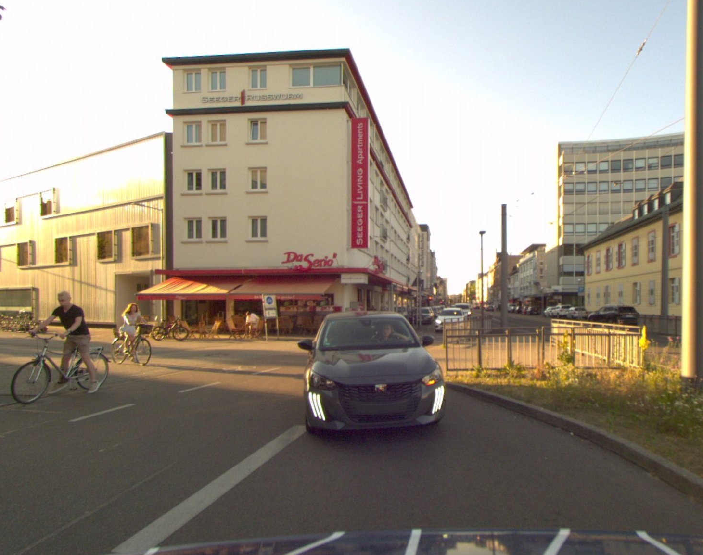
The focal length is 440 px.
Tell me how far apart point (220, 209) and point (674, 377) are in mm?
25374

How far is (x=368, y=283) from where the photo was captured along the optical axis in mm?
27260

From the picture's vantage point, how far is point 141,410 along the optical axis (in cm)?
765

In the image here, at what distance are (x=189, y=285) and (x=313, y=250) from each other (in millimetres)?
6876

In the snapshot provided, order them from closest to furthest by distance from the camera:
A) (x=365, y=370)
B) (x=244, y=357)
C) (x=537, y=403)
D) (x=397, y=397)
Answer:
1. (x=397, y=397)
2. (x=365, y=370)
3. (x=537, y=403)
4. (x=244, y=357)

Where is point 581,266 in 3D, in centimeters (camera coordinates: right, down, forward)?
(3616, -184, 6453)

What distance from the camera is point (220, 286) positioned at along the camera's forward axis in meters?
25.0

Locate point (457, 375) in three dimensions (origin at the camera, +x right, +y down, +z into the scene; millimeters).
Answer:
(2186, 1995, 8586)

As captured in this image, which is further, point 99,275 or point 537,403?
point 99,275

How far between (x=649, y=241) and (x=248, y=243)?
32.6 meters

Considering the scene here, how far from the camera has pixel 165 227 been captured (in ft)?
91.8

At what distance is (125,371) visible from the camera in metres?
12.1

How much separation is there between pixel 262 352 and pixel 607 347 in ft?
37.7

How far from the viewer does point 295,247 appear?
2601 cm

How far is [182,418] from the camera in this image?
7.02 meters

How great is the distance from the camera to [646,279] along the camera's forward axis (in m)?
35.1

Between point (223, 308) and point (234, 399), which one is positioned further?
point (223, 308)

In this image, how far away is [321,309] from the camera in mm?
24993

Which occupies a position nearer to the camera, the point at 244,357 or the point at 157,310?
the point at 244,357

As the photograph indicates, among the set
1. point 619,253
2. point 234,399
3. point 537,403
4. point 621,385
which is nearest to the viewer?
point 537,403

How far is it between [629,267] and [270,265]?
3370cm

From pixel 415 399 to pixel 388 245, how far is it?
36765mm

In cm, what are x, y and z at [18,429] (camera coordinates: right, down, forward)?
(-465, 220, 686)
